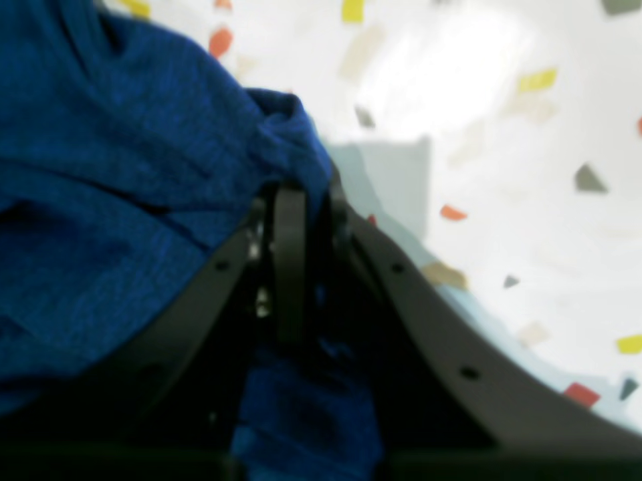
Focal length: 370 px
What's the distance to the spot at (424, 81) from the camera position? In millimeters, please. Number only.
103
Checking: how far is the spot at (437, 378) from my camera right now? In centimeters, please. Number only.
5.7
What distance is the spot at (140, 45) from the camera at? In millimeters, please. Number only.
107
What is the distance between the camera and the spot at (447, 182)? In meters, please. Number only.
0.109
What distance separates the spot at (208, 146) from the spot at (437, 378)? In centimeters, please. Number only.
9.0
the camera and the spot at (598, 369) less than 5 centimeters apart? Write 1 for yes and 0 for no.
0
